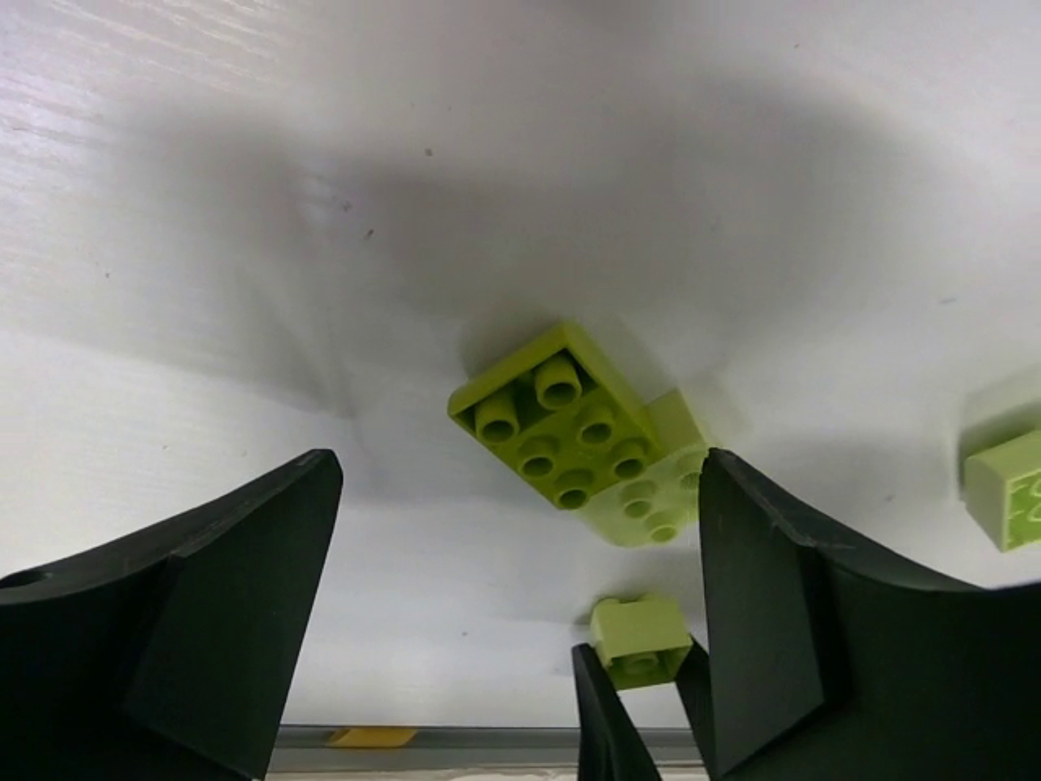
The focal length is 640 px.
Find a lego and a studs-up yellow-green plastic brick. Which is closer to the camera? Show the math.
Lego: at (641, 638), depth ≈ 22.6 cm
Studs-up yellow-green plastic brick: at (555, 410), depth ≈ 14.1 cm
Compare the depths: 14.1 < 22.6
Closer: studs-up yellow-green plastic brick
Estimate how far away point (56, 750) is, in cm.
6.7
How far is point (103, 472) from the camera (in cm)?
16.1
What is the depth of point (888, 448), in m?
0.20
